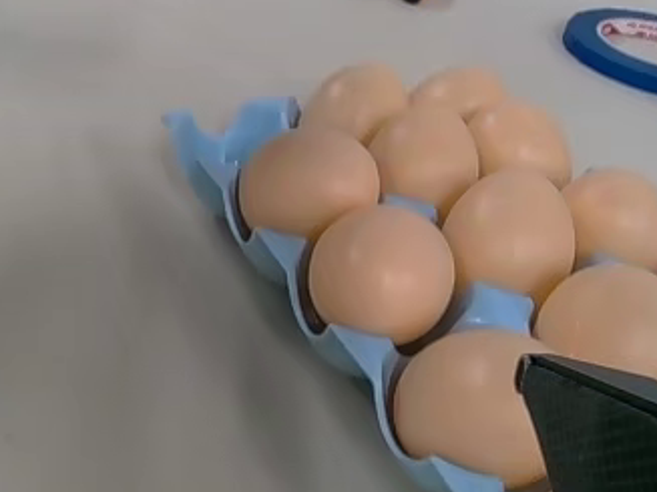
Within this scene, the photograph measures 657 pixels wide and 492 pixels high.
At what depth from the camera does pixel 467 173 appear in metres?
0.280

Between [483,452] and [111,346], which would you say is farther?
[111,346]

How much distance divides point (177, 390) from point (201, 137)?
0.108 m

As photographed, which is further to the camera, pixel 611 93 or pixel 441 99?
pixel 611 93

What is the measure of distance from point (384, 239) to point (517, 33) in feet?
1.153

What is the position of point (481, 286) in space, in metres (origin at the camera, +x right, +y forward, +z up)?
(0.043, 0.235, -0.012)

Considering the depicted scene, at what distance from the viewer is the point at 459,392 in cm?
19.5

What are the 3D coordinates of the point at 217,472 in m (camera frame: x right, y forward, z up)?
(-0.030, 0.207, -0.061)

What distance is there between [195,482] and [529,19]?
44.7 cm

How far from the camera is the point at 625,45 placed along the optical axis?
0.551 metres

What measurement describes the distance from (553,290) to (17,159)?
0.207 metres

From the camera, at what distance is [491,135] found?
0.976 ft

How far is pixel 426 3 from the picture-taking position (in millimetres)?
549

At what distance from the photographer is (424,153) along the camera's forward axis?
0.911ft

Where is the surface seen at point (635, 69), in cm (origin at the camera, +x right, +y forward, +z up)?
(17.4, 49.1, 10.0)

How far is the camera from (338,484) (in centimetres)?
21.3

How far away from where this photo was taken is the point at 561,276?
247 millimetres

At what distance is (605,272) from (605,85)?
28.7 cm

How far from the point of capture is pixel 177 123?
0.956 feet

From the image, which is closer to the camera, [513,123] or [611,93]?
[513,123]

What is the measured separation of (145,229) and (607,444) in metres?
0.225

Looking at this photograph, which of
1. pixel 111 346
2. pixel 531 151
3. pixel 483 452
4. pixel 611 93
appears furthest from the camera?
pixel 611 93

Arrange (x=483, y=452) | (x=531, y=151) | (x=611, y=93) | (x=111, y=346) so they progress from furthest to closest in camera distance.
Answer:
(x=611, y=93), (x=531, y=151), (x=111, y=346), (x=483, y=452)
